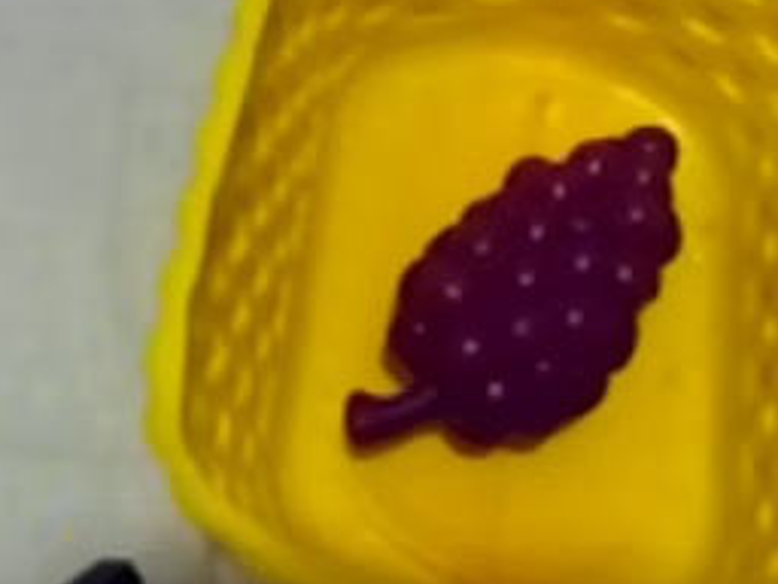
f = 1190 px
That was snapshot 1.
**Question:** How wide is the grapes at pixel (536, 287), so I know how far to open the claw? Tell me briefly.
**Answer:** 6.3 cm, roughly.

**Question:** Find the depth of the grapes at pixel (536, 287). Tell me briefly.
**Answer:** Looks like 31.3 cm.

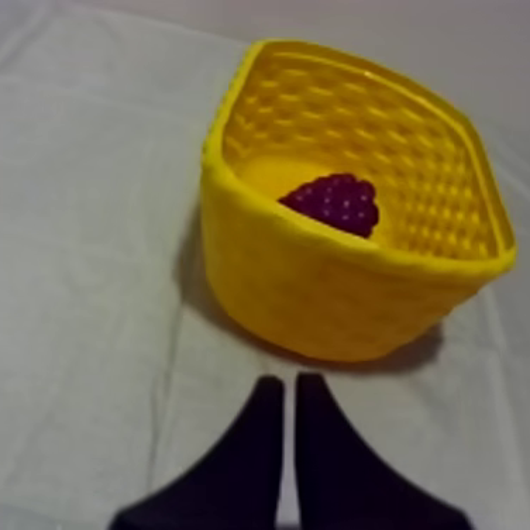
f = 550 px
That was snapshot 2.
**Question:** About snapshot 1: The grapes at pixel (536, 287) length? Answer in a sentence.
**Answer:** My estimate is 9.4 cm.

